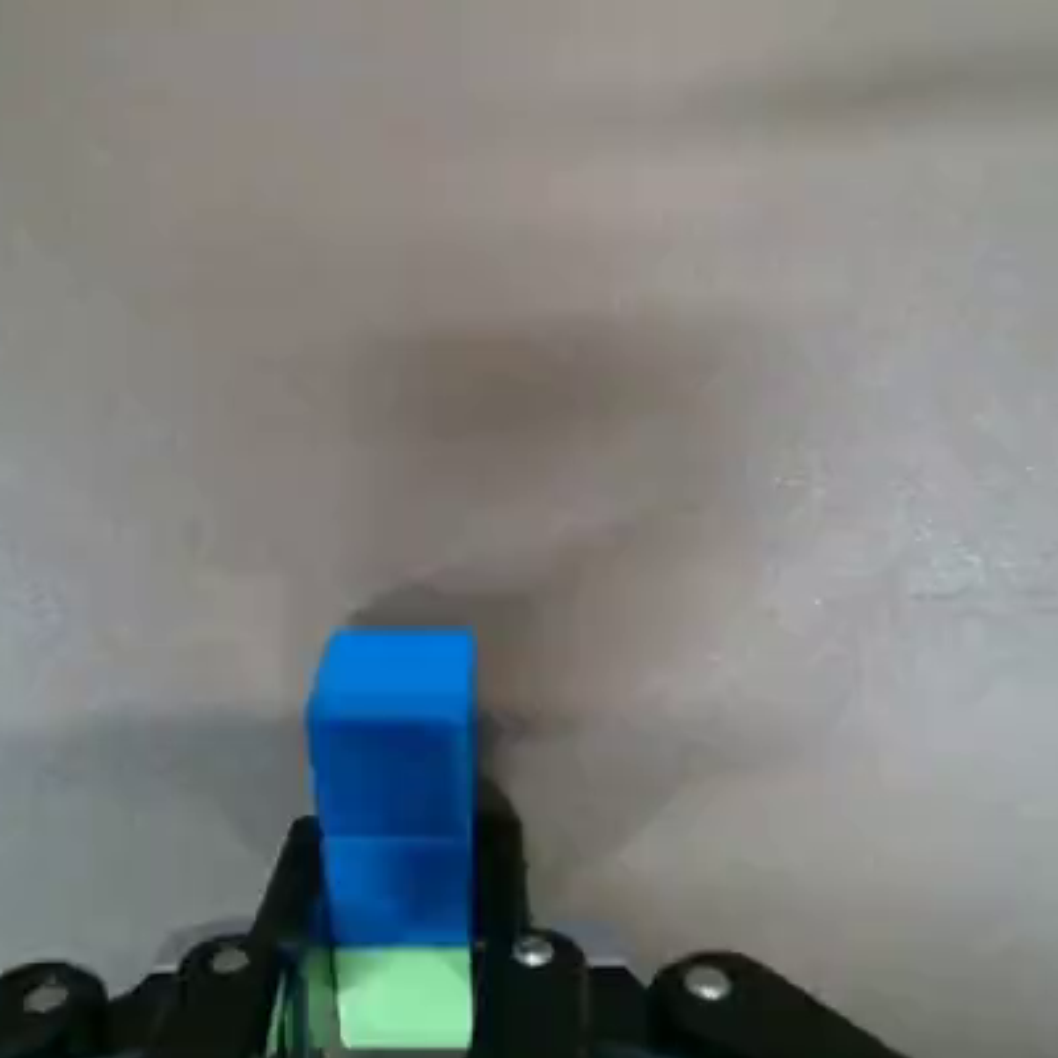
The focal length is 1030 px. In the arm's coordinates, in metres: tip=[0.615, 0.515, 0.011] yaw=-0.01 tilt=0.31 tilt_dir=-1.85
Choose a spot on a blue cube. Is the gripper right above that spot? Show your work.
Blue cube: at (394, 732)
Where the gripper would land: (414, 860)
Error right in the picture ~ 0.002 m
Error up in the picture ~ 0.038 m
Picture right, in the arm's axes = (cos(yaw), sin(yaw)) = (cos(-0.01), sin(-0.01)) = (1.000, -0.010)
Picture up, in the arm's axes = (-sin(yaw), cos(yaw)) = (0.010, 1.000)
Move = error right * picture right + error up * picture up = 0.002 * (1.000, -0.010) + 0.038 * (0.010, 1.000) = (0.002, 0.038) m
Goal = tip + move = (0.615, 0.515) + (0.002, 0.038) = (0.617, 0.553) m
Length of the move = sqrt(0.002**2 + 0.038**2) = 0.038 m
Lined up (within 0.02 m)? 0.038 >= 0.02, so no
